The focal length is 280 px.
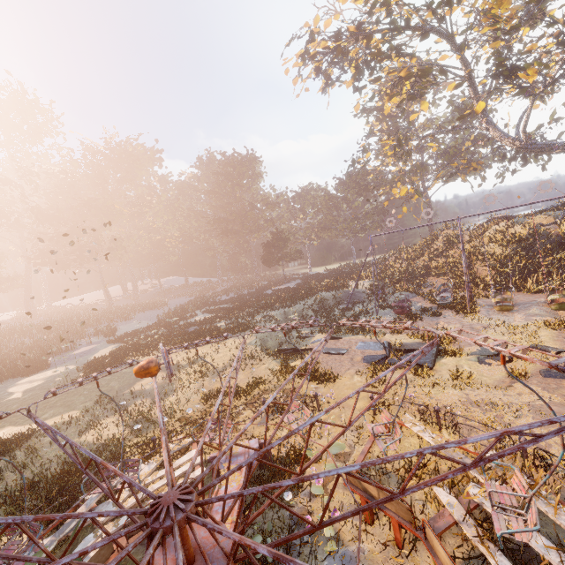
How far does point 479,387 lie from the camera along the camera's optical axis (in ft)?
33.1

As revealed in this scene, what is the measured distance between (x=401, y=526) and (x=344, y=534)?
1.17m

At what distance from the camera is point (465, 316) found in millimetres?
17859

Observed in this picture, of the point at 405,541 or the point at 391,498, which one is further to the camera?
the point at 405,541

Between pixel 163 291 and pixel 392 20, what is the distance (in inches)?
2931

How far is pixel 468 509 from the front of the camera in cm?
491

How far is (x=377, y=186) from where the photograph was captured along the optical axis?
50.6m

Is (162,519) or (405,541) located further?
(405,541)

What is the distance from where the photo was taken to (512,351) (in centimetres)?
382

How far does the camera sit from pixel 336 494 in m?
6.88

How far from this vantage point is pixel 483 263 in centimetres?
2292

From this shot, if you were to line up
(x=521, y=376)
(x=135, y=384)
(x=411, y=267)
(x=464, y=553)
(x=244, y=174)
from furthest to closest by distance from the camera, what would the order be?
(x=244, y=174) > (x=411, y=267) > (x=135, y=384) > (x=521, y=376) > (x=464, y=553)

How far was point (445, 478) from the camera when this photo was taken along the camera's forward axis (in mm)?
3088

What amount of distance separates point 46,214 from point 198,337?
140ft

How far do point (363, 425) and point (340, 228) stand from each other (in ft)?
165

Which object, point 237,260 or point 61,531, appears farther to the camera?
point 237,260

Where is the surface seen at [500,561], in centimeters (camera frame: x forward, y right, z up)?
(431, 332, -425)

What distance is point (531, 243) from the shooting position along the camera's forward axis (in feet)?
70.3

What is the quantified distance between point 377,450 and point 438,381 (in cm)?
471

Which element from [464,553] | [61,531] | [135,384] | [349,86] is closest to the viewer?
[464,553]

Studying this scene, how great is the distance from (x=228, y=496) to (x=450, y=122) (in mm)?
53576

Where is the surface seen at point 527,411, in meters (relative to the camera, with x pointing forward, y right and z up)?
(8.17, 7.09, -3.74)

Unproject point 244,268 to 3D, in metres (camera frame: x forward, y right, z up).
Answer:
(67.12, -9.12, 3.25)
